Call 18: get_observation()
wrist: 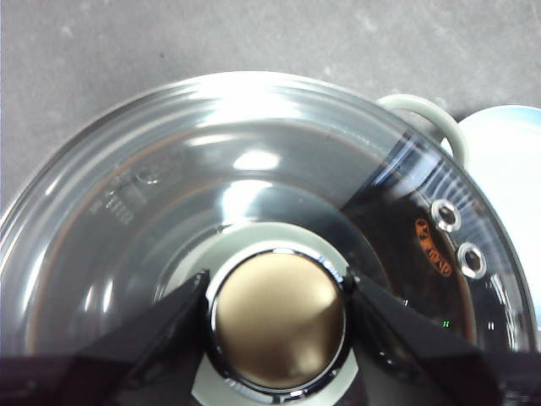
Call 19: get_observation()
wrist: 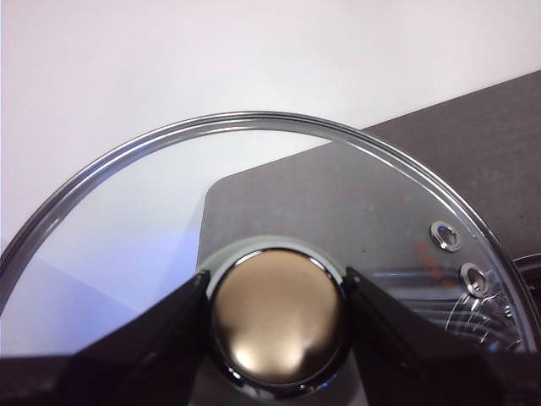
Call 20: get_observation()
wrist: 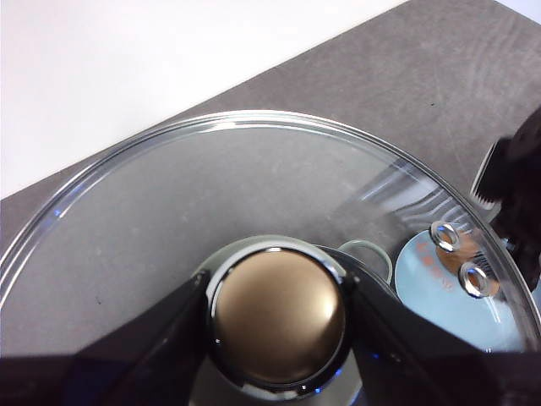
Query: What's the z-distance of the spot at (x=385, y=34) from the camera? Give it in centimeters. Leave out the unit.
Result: 89
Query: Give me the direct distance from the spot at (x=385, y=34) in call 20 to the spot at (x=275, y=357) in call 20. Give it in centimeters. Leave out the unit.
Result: 94
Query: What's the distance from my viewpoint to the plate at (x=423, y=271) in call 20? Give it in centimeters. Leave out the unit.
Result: 53
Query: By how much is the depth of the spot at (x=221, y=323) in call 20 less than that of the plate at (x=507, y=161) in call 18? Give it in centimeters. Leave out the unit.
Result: 26
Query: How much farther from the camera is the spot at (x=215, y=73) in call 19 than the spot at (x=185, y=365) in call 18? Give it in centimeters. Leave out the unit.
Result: 60
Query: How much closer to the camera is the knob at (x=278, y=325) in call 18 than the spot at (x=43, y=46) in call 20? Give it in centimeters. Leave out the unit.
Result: 43
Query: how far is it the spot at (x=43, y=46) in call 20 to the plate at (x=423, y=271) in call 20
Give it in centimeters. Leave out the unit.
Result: 61
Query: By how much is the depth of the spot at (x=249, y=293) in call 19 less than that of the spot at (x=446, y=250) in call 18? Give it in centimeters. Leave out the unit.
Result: 7
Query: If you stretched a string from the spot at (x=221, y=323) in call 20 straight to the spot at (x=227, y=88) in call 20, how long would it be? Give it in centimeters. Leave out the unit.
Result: 76
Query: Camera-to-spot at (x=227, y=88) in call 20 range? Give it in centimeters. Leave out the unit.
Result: 80
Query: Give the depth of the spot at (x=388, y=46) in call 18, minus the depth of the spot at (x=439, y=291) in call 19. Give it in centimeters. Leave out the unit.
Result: 22
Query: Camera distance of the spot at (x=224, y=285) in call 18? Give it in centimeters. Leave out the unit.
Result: 11
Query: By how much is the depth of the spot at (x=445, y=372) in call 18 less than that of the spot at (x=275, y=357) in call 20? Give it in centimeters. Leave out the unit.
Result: 3
